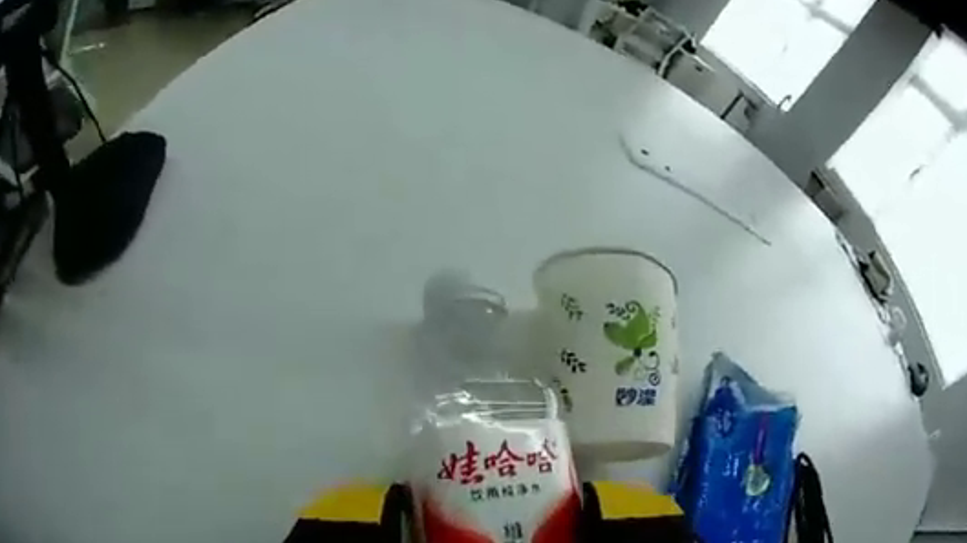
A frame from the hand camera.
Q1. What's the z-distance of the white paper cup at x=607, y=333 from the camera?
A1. 0.140 meters.

